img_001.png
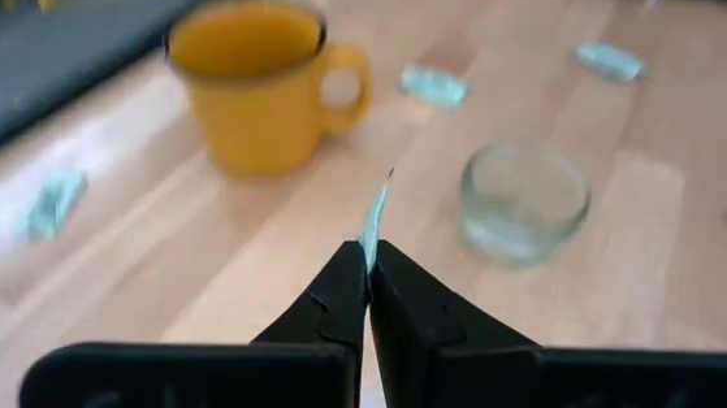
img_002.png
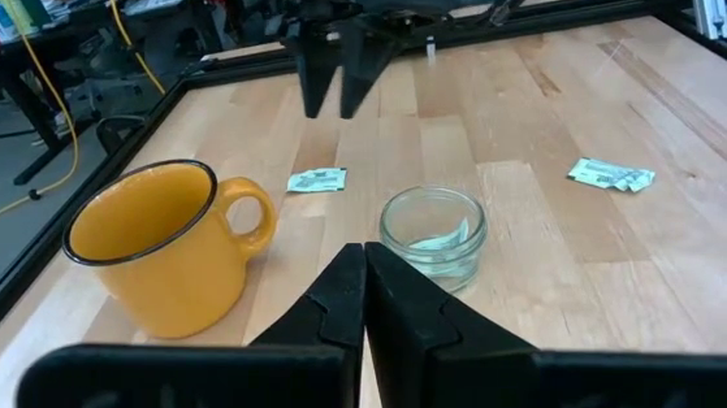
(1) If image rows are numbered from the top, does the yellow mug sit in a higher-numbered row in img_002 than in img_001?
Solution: yes
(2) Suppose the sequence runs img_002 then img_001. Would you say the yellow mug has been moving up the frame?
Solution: yes
